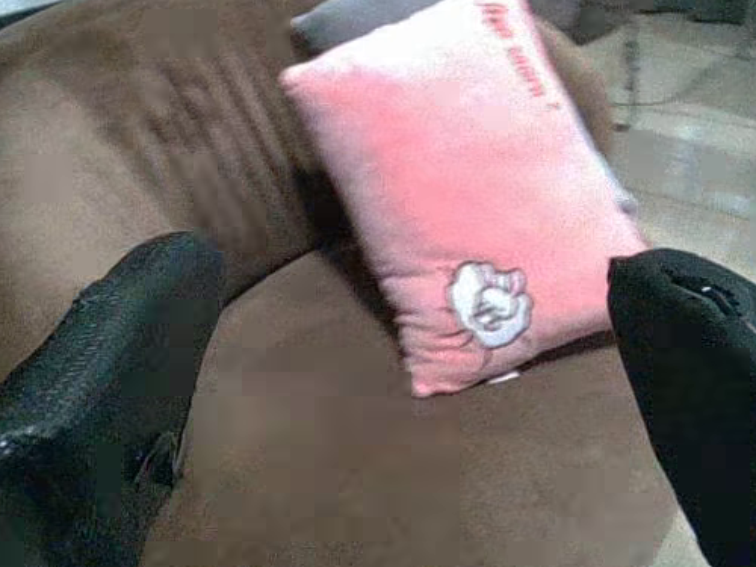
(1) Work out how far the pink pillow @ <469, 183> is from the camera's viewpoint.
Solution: ~58.9 centimetres
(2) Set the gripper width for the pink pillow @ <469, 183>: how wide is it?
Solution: ~25.8 centimetres
